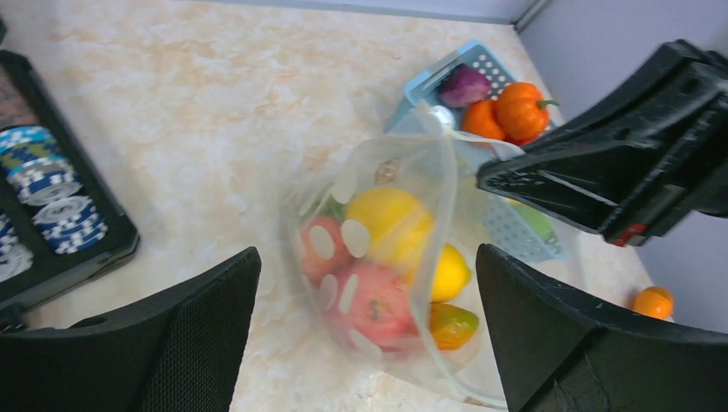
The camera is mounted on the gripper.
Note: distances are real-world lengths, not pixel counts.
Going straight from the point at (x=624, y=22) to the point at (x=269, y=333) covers 31.1 inches.
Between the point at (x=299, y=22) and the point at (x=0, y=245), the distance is 17.3 inches.
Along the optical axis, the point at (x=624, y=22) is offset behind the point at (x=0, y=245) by 15.8 inches.
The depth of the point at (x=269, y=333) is 14.5 inches.
